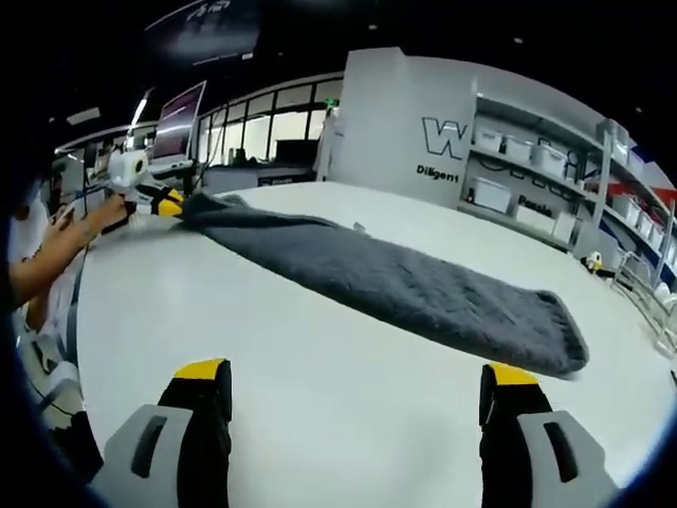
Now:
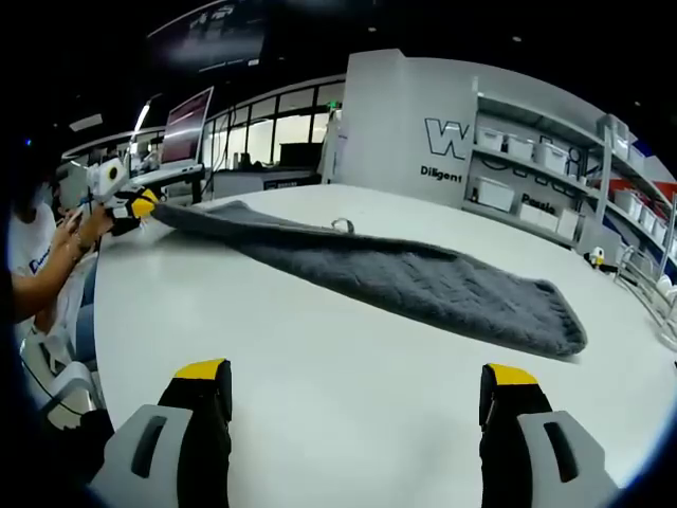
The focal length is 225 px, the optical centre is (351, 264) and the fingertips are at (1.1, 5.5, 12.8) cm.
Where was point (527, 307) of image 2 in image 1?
[527, 319]
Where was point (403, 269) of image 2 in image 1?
[397, 274]
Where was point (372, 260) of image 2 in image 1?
[365, 264]
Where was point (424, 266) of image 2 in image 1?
[421, 271]
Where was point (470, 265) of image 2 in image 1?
[469, 272]
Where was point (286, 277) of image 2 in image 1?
[278, 278]
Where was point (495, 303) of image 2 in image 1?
[494, 314]
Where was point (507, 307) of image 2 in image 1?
[506, 319]
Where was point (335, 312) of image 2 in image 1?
[330, 317]
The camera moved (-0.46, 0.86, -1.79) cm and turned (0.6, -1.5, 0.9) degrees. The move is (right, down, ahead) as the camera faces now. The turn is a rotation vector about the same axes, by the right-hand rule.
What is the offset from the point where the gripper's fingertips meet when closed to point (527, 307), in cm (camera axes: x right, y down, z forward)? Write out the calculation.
In image 1: (527, 319)
Lens distortion: too large to triangulate
Depth ≈ 22.3 cm
Right of the camera ≈ 23.1 cm
Down from the camera ≈ 5.7 cm
From the fingertips = (right, down, depth) - fingertips = (23.1, 5.7, 22.3) - (1.1, 5.5, 12.8) = (22.0, 0.2, 9.5) cm
Would closing now pinch that exact spot? no
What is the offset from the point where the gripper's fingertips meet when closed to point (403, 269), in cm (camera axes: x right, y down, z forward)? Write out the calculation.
In image 1: (397, 274)
Lens distortion: small
Corrected for the turn = (397, 274) rotated by (-0.6, 1.5, -0.9) degrees = (403, 276)
Shift in y = 276 - 269 = 7 px, too small to triangulate
Depth ≈ 28.7 cm
Right of the camera ≈ 6.8 cm
Down from the camera ≈ 0.7 cm
From the fingertips = (right, down, depth) - fingertips = (6.8, 0.7, 28.7) - (1.1, 5.5, 12.8) = (5.7, -4.8, 15.9) cm
Would closing now pinch that exact spot? no
